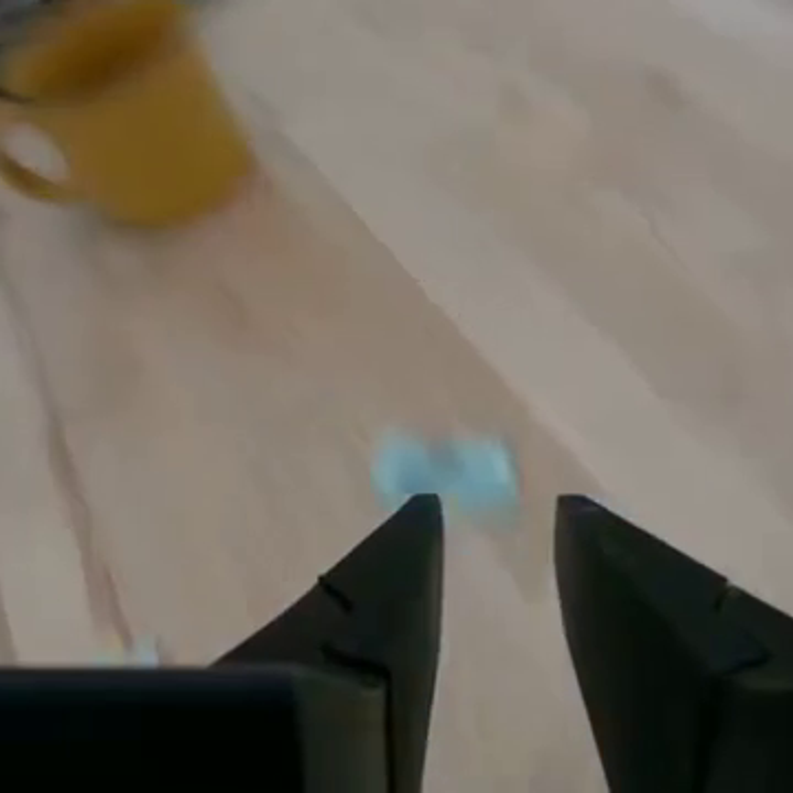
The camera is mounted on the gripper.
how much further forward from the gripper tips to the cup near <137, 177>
30.8 cm
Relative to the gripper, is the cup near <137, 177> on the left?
yes
